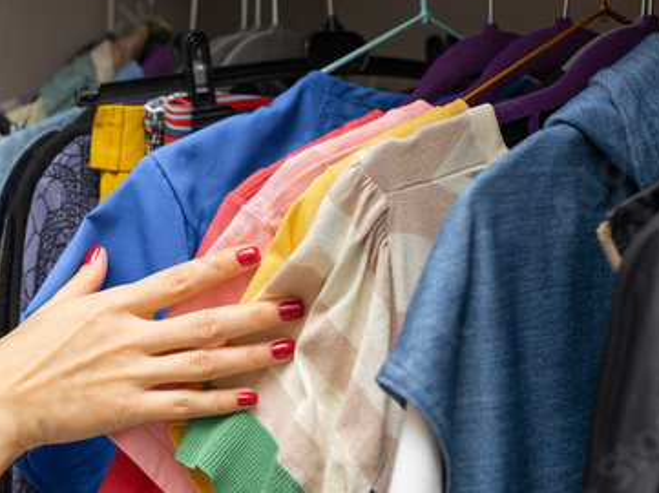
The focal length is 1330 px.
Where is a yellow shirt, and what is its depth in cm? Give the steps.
Location: (318, 194)
Endpoints: (241, 300), (460, 99)
Apparent size = √((460 - 241)² + (300 - 99)²) = 297 px
True size ≈ 23.2 cm
Depth = focal length · true size / apparent size = 1330 · 23.2 / 297 = 103.9 cm
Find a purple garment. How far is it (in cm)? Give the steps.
Location: (57, 212)
Endpoints: (20, 311), (88, 136)
Apparent size = √((88 - 20)² + (311 - 136)²) = 188 px
True size ≈ 17.8 cm
Depth = focal length · true size / apparent size = 1330 · 17.8 / 188 = 125.9 cm
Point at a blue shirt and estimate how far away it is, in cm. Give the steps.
Location: (203, 181)
Endpoints: (24, 316), (397, 94)
Apparent size = √((397 - 24)² + (316 - 94)²) = 434 px
True size ≈ 37.4 cm
Depth = focal length · true size / apparent size = 1330 · 37.4 / 434 = 114.6 cm
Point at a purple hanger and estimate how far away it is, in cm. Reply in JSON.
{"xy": [590, 68], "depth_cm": 111.8}
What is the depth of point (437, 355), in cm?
90.2
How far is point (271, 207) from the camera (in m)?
1.066
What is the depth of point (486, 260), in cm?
93.9
